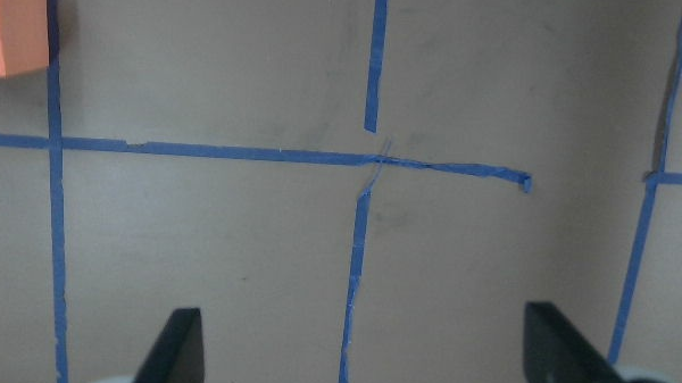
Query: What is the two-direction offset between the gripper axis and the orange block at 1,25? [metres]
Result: left by 0.216 metres, up by 0.103 metres
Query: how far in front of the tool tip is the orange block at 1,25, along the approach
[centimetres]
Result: 18.4 centimetres
